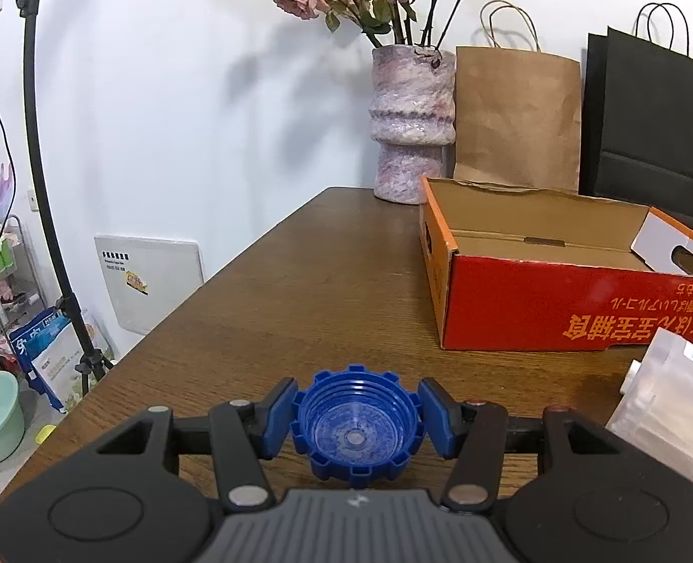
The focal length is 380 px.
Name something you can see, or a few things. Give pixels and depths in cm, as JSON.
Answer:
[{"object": "red box", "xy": [562, 304], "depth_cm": 21.7}, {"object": "vase", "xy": [412, 124], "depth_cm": 49.9}, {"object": "brown table", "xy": [286, 285], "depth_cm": 33.5}, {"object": "blue cap", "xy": [356, 428], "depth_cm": 14.2}]

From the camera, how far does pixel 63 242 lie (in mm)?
1040

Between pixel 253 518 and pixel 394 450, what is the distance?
91 mm

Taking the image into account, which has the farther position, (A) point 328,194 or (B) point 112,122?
(B) point 112,122

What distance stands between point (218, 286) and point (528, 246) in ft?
1.166

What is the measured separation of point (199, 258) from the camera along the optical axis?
2.901 feet

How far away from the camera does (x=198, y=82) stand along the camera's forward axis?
68.4 cm

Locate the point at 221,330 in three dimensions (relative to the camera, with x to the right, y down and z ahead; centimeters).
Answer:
(-9.5, 3.7, 27.3)

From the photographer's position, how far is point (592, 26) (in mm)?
431

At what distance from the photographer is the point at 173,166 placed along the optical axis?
792 millimetres

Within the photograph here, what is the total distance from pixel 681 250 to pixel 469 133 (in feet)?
1.206

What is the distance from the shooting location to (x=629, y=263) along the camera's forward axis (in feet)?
1.261

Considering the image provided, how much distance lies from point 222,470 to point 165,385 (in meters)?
0.178

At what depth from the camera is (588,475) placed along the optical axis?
0.055m

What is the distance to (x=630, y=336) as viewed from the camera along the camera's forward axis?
0.224 m

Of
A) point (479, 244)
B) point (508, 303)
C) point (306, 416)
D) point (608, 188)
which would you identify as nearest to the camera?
point (306, 416)

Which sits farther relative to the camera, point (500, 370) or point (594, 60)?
point (594, 60)

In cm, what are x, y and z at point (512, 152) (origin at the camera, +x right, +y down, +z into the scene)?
(25.8, -20.5, 52.4)
